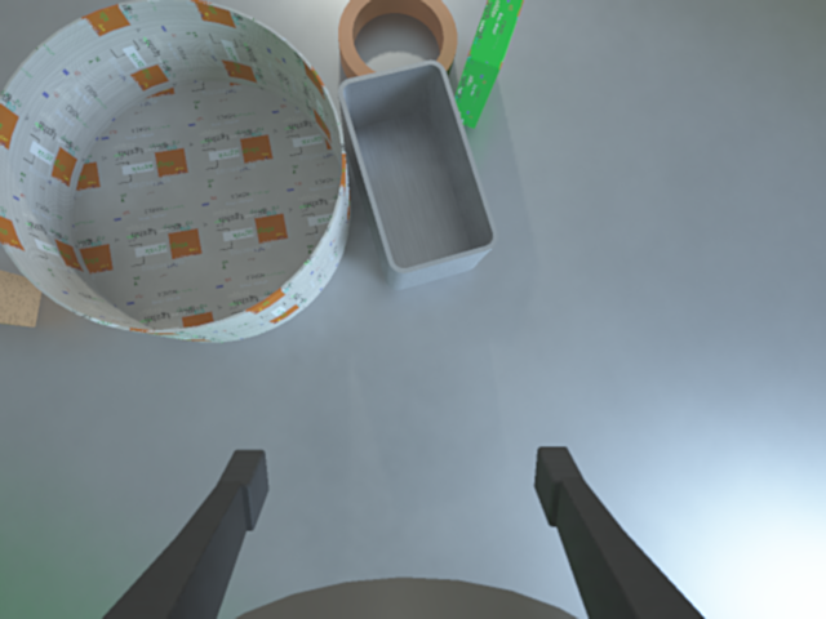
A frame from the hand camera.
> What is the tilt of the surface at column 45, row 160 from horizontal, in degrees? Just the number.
90
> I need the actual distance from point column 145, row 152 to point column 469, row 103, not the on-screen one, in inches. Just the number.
10.4
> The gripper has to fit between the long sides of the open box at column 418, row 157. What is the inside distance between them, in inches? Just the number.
2.9
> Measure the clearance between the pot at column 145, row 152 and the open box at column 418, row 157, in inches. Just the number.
0.3
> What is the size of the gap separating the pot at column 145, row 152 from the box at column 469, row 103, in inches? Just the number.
4.0
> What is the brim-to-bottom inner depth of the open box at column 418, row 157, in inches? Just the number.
2.8
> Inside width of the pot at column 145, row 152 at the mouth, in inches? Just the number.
8.5
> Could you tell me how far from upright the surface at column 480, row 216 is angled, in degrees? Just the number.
1
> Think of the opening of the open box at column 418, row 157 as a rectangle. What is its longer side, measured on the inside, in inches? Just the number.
5.5
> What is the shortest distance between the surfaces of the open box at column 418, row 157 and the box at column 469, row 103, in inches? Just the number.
0.5
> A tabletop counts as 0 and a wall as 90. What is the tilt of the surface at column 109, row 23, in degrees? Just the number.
90
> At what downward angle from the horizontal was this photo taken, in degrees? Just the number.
82
